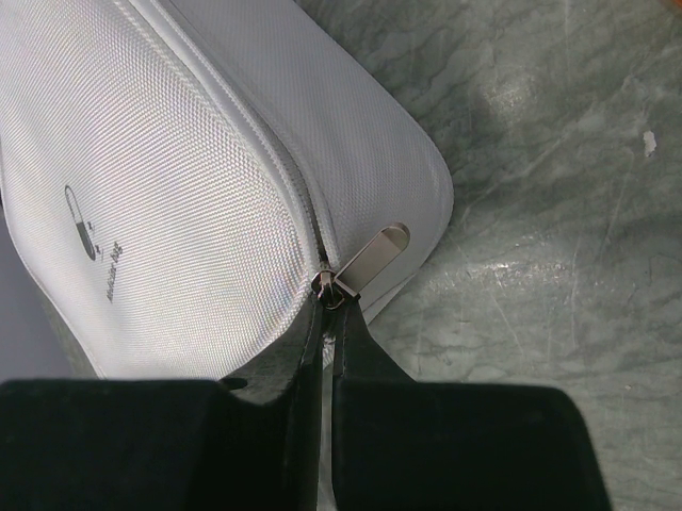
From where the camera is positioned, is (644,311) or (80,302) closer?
(644,311)

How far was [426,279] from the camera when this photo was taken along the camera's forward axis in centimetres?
21.2

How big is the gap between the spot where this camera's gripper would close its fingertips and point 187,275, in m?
0.063

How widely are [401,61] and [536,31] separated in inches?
2.23

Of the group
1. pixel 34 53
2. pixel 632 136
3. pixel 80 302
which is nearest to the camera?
pixel 632 136

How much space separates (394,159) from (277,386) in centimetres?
10.2

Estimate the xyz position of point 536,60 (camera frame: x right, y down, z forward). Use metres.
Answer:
(0.069, -0.071, 0.153)

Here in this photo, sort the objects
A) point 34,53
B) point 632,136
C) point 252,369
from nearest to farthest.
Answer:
point 252,369 < point 632,136 < point 34,53

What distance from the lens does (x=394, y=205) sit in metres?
0.149

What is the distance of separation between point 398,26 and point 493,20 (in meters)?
0.042

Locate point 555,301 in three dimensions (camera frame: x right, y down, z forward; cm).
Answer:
(8.7, 2.0, 17.6)

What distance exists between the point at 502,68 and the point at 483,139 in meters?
0.028

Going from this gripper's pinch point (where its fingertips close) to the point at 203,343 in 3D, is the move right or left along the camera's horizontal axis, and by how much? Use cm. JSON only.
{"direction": "left", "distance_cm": 5.8}

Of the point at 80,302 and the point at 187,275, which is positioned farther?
the point at 80,302

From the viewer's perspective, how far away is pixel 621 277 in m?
0.159

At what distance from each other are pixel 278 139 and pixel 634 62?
0.390 feet

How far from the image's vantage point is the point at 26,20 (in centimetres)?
16.2

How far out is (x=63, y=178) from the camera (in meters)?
0.195

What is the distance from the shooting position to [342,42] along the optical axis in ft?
0.653

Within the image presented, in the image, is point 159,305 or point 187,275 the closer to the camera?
point 187,275

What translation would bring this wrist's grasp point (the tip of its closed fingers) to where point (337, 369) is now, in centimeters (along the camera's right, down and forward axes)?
(0.3, 0.5, -6.4)

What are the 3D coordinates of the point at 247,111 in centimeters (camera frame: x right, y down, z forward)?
(-3.0, -4.1, 12.1)

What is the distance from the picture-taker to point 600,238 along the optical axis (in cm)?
15.9

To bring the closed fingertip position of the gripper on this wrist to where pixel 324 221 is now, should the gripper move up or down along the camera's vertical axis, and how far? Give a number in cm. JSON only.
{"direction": "up", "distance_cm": 2.8}

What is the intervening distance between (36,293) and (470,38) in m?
0.821

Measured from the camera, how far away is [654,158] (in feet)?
0.462

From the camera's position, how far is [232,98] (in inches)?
4.80
